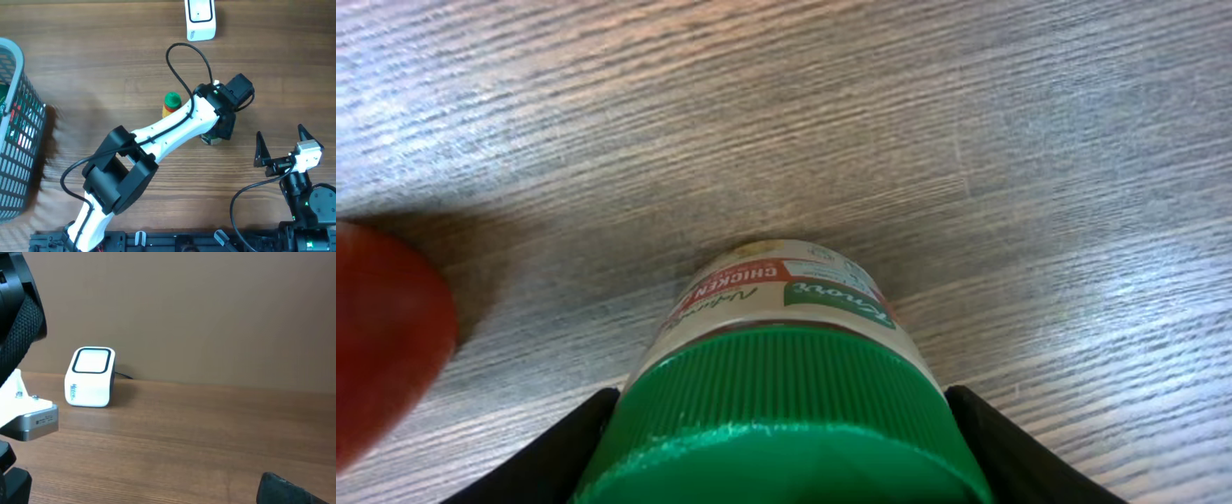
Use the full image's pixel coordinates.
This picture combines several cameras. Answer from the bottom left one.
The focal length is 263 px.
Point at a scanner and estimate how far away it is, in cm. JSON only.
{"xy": [90, 377], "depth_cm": 50.6}
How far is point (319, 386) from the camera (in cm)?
58.0
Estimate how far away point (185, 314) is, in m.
0.563
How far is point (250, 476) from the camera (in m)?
0.354
